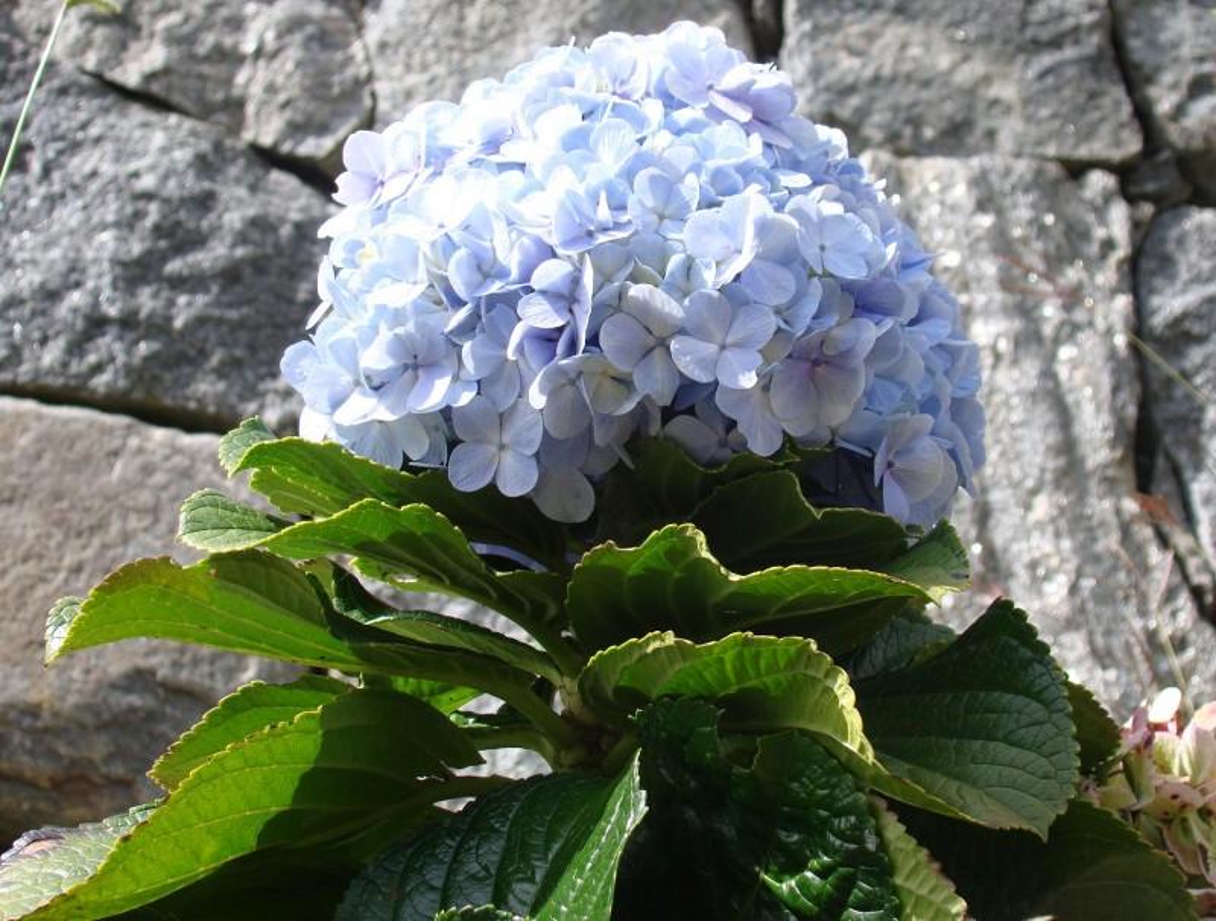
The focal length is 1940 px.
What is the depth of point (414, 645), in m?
0.553
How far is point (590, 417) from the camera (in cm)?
53.1
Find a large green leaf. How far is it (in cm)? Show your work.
Pixel: (253, 619)
Endpoints: (57, 605), (531, 678)
Span in pixels = sqrt((531 - 57)^2 + (678 - 605)^2) = 480 px
Actual span ≈ 13.5 cm
Depth = focal length * actual span / span in pixels = 1940 * 13.5 / 480 = 54.6 cm
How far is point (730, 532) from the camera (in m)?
0.552
